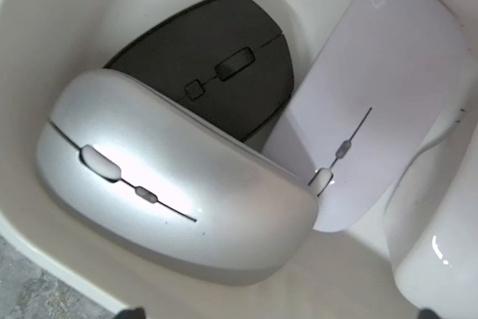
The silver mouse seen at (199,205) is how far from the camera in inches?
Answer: Around 5.2 in.
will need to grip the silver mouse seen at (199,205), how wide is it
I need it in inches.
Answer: Around 2.0 in.
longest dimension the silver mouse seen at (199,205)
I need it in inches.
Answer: Around 4.0 in.
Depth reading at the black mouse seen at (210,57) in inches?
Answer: Around 5.9 in.
